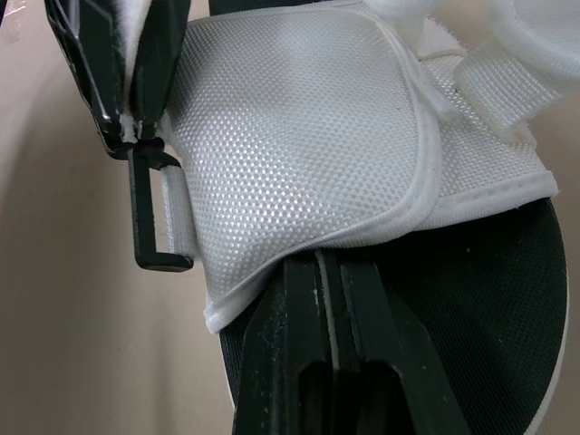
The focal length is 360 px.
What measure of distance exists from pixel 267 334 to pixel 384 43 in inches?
3.38

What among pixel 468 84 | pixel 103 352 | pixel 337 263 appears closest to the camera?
pixel 337 263

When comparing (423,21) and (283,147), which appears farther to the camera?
(423,21)

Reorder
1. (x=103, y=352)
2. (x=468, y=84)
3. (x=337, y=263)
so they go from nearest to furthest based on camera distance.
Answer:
(x=337, y=263) < (x=468, y=84) < (x=103, y=352)

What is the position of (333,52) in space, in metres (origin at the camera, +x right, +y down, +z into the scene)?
(0.013, -0.045, 0.099)

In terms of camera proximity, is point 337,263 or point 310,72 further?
point 310,72

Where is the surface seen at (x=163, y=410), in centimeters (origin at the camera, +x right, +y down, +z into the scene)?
(-3.8, 5.9, 10.9)

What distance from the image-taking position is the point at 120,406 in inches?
4.46

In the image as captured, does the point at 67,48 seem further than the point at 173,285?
No

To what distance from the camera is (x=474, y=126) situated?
0.091 metres

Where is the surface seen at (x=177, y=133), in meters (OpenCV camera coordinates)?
(-0.027, -0.020, 0.088)

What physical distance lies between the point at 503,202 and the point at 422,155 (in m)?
0.021

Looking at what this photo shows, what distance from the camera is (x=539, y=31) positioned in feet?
0.255

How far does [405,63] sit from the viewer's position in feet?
0.321

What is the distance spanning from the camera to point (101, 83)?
74 millimetres

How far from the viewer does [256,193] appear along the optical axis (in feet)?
0.247

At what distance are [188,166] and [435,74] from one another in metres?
0.072

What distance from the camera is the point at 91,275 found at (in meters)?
0.144

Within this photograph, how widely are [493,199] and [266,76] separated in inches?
2.46

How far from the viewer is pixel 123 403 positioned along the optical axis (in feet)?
0.372

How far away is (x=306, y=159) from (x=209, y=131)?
0.087 ft

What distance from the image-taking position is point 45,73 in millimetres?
254

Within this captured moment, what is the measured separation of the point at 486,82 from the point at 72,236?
16.8 centimetres
